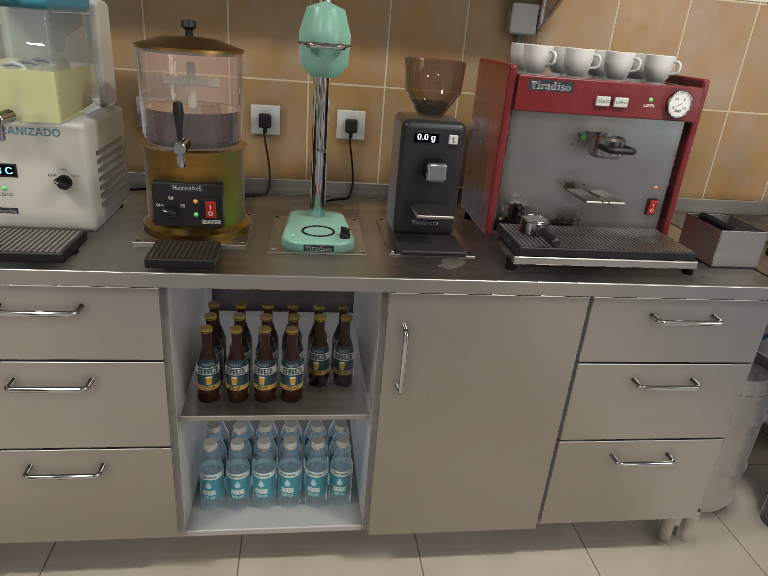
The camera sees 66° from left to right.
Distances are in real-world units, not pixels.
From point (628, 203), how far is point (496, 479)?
31.46 inches

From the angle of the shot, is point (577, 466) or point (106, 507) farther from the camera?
point (577, 466)

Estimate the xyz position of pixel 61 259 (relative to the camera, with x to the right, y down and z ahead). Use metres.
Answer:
(-0.658, -0.058, 1.217)

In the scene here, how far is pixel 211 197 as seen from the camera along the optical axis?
131.6cm

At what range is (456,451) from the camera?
4.983 ft

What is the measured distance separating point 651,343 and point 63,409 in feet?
4.53

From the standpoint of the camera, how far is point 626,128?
1463mm

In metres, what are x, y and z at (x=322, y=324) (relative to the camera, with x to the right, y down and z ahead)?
(-0.157, 0.093, 1.526)

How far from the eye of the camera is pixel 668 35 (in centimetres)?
178.7

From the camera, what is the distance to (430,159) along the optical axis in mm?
1416

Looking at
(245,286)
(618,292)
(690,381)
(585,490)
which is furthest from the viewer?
(585,490)

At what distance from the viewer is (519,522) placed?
5.407 feet

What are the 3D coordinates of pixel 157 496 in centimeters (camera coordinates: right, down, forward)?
(-55.5, 51.1, 146.2)

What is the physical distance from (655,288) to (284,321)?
1.09 metres

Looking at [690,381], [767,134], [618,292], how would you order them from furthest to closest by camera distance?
[767,134] > [690,381] > [618,292]

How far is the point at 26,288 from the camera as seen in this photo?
1.21 meters

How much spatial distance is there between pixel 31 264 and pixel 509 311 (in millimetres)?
1019

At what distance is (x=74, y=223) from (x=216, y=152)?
36.7 centimetres

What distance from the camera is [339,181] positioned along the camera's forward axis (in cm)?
183.4

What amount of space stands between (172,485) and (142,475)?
75 millimetres

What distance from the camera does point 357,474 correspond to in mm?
1758

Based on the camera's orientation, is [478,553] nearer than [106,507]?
No

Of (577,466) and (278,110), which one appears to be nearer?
(577,466)
